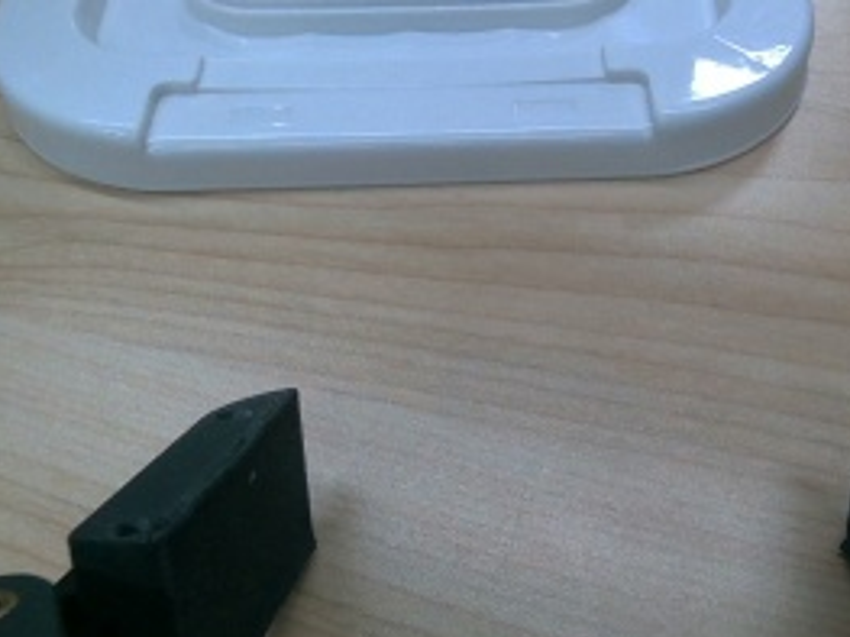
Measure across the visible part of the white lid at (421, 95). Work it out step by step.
Physical size ~ 15.2 cm
Opposite edges: (4, 95), (799, 95)
Size in pixels = 799 - 4 = 795 px
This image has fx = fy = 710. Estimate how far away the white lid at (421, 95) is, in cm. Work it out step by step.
Distance = focal length * physical size / size in pixels = 710 * 15.2 / 795 = 13.6 cm
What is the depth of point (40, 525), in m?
0.10
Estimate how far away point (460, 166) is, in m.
0.13
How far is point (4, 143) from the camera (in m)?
0.14
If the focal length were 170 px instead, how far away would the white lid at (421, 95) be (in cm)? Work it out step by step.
Distance = focal length * physical size / size in pixels = 170 * 15.2 / 795 = 3.3 cm
